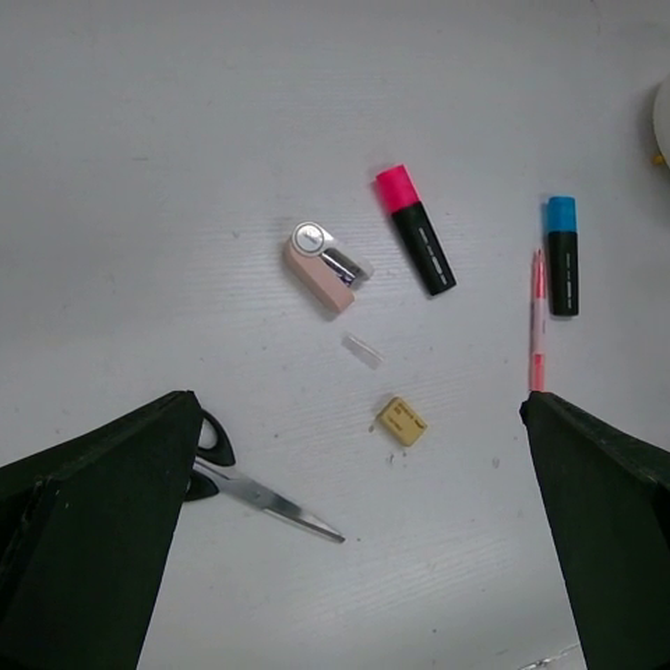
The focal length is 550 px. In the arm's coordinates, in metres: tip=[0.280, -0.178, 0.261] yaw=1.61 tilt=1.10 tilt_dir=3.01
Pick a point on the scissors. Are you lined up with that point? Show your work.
Scissors: pixel (210, 480)
Where the gripper would land if it went straight down: (261, 426)
Error right in the image ≈ -0.033 m
Error up in the image ≈ -0.036 m
Image right, in the arm's axes = (cos(yaw), sin(yaw)) = (cos(1.61), sin(1.61)) = (-0.039, 0.999)
Image up, in the arm's axes = (-sin(yaw), cos(yaw)) = (-0.999, -0.039)
Move = error right · image right + error up · image up = -0.033 · (-0.039, 0.999) + (-0.036) · (-0.999, -0.039) = (0.037, -0.032) m
Goal = tip + move = (0.280, -0.178) + (0.037, -0.032) = (0.317, -0.210) m
Distance to move = √(0.037² + (-0.032)²) = 0.049 m
Lined up (within 0.02 m)? 0.049 ≥ 0.02, so no
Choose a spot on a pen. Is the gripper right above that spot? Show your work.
Pen: pixel (539, 282)
Where the gripper would land if it went straight down: (261, 426)
Error right in the image ≈ 0.231 m
Error up in the image ≈ 0.125 m
Image right, in the arm's axes = (cos(yaw), sin(yaw)) = (cos(1.61), sin(1.61)) = (-0.039, 0.999)
Image up, in the arm's axes = (-sin(yaw), cos(yaw)) = (-0.999, -0.039)
Move = error right · image right + error up · image up = 0.231 · (-0.039, 0.999) + 0.125 · (-0.999, -0.039) = (-0.134, 0.226) m
Goal = tip + move = (0.280, -0.178) + (-0.134, 0.226) = (0.146, 0.048) m
Distance to move = √((-0.134)² + 0.226²) = 0.263 m
Lined up (within 0.02 m)? 0.263 ≥ 0.02, so no
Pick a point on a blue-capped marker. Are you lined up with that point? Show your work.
Blue-capped marker: pixel (561, 231)
Where the gripper would land if it went straight down: (261, 426)
Error right in the image ≈ 0.247 m
Error up in the image ≈ 0.169 m
Image right, in the arm's axes = (cos(yaw), sin(yaw)) = (cos(1.61), sin(1.61)) = (-0.039, 0.999)
Image up, in the arm's axes = (-sin(yaw), cos(yaw)) = (-0.999, -0.039)
Move = error right · image right + error up · image up = 0.247 · (-0.039, 0.999) + 0.169 · (-0.999, -0.039) = (-0.178, 0.240) m
Goal = tip + move = (0.280, -0.178) + (-0.178, 0.240) = (0.102, 0.062) m
Distance to move = √((-0.178)² + 0.240²) = 0.299 m
Lined up (within 0.02 m)? 0.299 ≥ 0.02, so no
